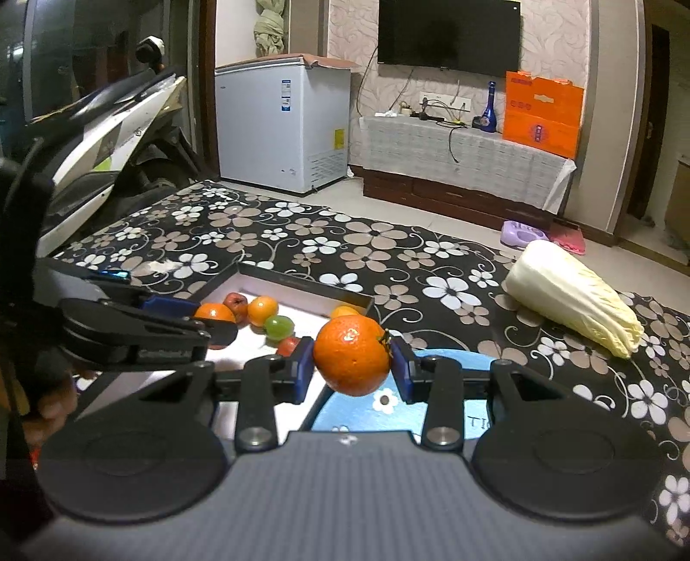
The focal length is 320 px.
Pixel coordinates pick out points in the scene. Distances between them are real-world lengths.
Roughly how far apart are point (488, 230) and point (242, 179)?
5.527 feet

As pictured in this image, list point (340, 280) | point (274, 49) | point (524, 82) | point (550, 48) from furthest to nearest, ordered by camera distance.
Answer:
1. point (274, 49)
2. point (550, 48)
3. point (524, 82)
4. point (340, 280)

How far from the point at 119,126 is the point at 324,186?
4.899 feet

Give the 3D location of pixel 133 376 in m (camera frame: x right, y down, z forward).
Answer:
(-0.205, 0.105, 0.239)

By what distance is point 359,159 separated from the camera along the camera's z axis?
7.596 feet

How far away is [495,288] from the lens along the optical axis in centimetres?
41.2

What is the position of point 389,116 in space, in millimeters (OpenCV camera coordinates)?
(241, -915, 1811)

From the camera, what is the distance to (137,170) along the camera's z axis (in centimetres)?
105.1

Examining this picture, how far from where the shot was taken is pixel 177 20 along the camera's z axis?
5.137ft

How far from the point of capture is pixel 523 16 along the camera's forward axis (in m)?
1.296

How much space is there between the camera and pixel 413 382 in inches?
3.74

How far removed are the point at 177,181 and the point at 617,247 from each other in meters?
2.705

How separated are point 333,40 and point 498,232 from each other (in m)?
1.809

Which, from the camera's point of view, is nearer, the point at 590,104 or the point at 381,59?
the point at 590,104

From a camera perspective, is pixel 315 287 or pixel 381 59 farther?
pixel 381 59

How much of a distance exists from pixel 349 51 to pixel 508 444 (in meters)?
2.491

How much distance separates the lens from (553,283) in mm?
318

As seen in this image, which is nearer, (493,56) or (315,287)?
(315,287)

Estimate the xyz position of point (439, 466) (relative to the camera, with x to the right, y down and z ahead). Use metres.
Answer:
(0.016, 0.036, 0.048)

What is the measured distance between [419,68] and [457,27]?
1.314ft

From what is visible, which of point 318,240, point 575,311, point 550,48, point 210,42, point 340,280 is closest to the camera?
point 575,311

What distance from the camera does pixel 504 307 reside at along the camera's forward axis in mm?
375

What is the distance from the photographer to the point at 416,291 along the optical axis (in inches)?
15.84
